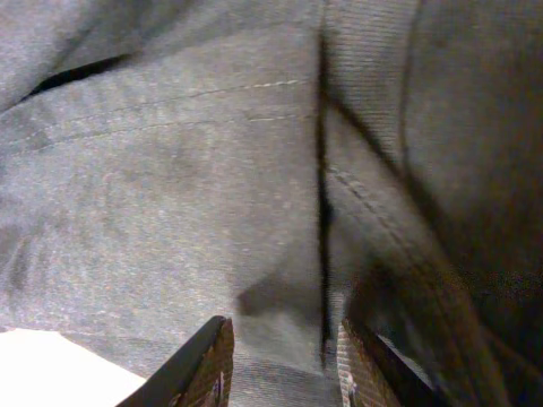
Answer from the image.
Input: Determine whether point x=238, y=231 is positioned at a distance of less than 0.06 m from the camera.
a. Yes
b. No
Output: b
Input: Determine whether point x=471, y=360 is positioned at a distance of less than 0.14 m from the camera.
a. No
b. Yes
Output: b
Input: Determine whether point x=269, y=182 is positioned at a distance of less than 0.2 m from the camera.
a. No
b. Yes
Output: b
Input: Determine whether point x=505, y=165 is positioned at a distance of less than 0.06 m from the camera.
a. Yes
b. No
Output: b
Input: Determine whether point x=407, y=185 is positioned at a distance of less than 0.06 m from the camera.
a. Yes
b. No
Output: b
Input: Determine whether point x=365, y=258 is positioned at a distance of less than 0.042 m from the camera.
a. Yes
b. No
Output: b
